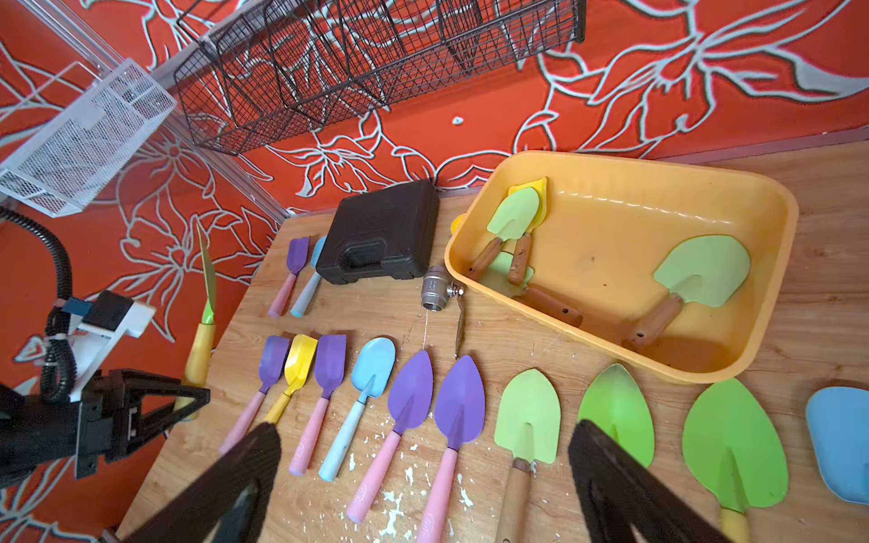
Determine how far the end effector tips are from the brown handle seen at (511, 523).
30.6 cm
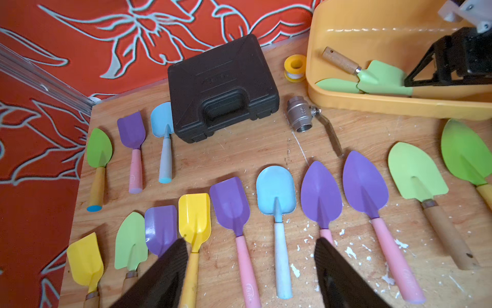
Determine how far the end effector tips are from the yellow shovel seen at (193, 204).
28.3 cm
